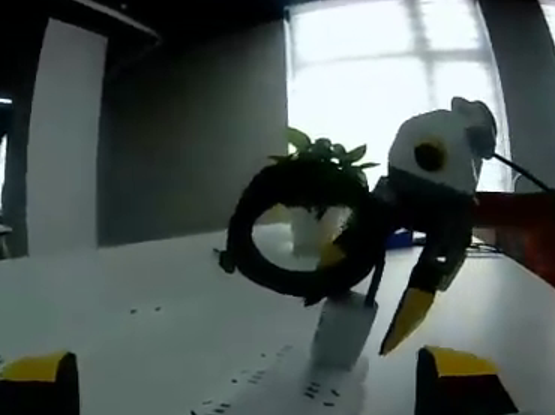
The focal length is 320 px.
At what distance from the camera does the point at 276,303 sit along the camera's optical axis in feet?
1.482

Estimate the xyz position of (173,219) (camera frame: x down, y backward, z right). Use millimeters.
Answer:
(118, -2978, -1011)

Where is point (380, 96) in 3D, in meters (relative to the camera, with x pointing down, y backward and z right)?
(-0.824, -2.203, 0.787)

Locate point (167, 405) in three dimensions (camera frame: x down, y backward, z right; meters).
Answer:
(0.146, -0.190, -0.077)

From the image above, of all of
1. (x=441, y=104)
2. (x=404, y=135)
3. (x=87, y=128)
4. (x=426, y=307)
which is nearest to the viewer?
(x=426, y=307)

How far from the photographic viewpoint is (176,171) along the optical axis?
9.664 feet

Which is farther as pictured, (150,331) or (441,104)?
(441,104)

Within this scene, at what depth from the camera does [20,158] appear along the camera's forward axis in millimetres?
1937

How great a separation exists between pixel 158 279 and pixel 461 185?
0.530 m

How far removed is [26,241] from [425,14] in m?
3.653

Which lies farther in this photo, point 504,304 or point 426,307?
point 504,304

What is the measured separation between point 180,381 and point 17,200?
2.699 meters

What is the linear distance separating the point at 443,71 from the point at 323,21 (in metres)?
1.065

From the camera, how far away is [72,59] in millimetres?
2138

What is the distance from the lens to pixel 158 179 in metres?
3.043

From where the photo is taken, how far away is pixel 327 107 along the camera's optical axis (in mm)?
2367

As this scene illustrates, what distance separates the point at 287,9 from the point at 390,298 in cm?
274.2

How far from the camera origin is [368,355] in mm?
280

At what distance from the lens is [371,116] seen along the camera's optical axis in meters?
2.238

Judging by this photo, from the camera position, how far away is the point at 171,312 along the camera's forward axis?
39.1 cm

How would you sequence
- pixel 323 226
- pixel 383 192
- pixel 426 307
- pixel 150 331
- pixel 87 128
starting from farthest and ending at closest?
1. pixel 87 128
2. pixel 323 226
3. pixel 150 331
4. pixel 383 192
5. pixel 426 307

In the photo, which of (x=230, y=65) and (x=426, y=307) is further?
(x=230, y=65)

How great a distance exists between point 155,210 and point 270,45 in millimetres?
1965
